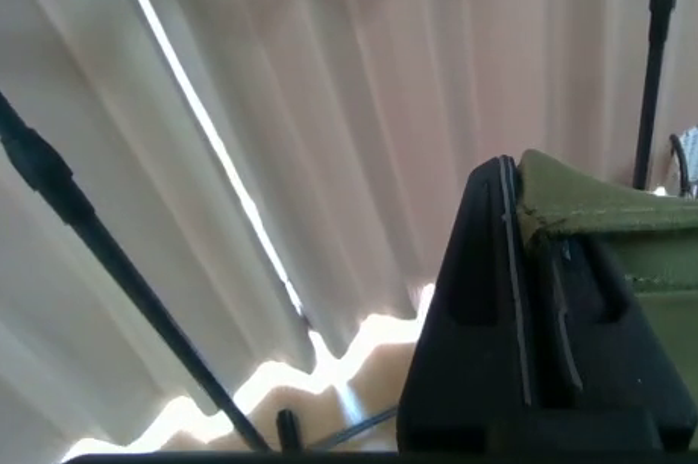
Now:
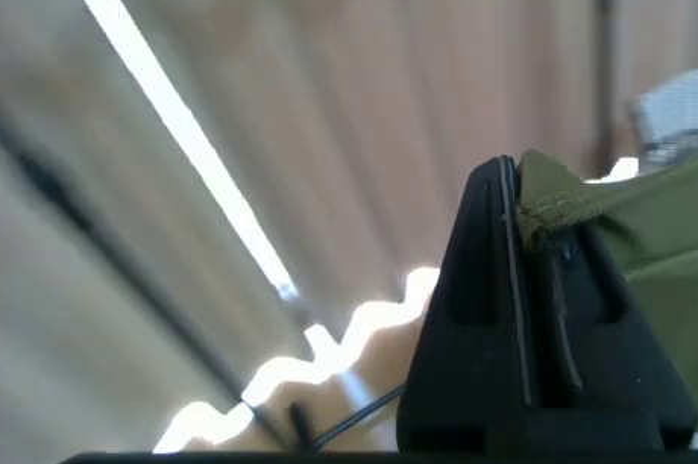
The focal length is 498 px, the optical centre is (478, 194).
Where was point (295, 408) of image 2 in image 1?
[286, 414]
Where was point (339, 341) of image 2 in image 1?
[340, 354]
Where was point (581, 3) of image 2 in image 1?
[632, 26]
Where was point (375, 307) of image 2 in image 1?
[382, 320]
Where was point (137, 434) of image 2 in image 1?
[122, 427]
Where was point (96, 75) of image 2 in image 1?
[116, 53]
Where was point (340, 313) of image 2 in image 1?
[345, 323]
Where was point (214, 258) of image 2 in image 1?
[220, 253]
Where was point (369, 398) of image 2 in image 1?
[365, 414]
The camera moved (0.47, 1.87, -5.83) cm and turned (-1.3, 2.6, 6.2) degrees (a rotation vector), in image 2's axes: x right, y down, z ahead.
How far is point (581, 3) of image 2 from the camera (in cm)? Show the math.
In image 1: (632, 26)
Lens distortion: small
Without the rotation = (632, 26) rotated by (1.3, -2.6, -6.2) degrees = (589, 1)
Disparity in x = 589 - 581 = 8 px, too small to triangulate
Depth by eye ≈ 110.1 cm
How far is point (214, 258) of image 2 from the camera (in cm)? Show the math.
In image 1: (220, 253)
Lens distortion: small
Without the rotation = (220, 253) rotated by (1.3, -2.6, -6.2) degrees = (199, 272)
Disparity in x = 199 - 214 = -15 px
Pixels from centre = 199 - 478 = -279 px
Depth = (focal length · move right - pixels from centre · move ahead) / disparity = (498 · 0.47 - (-279) · (-5.83)) / (-15) = (234.06 - 1626.57) / (-15) = -1392.51 / (-15) = 92.8 cm
